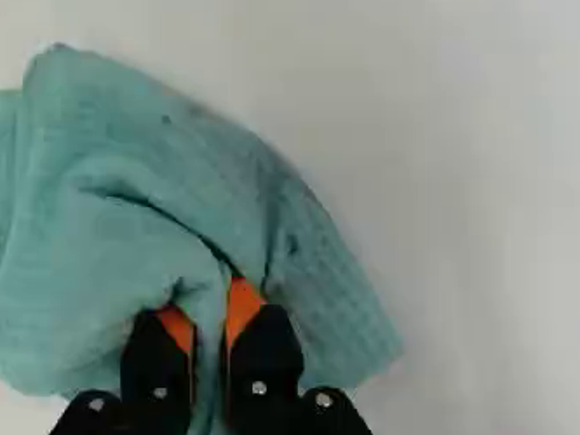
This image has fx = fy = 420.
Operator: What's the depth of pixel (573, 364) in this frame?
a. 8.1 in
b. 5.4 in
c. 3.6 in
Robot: a
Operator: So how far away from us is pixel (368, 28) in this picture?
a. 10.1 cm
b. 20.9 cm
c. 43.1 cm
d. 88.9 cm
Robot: b
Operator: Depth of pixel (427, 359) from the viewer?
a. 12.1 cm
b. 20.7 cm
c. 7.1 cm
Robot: b
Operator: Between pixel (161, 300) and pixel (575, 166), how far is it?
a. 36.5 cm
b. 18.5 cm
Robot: b
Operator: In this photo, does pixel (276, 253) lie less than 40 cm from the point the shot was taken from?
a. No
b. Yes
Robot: b
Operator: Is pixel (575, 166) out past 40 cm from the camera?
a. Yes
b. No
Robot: b
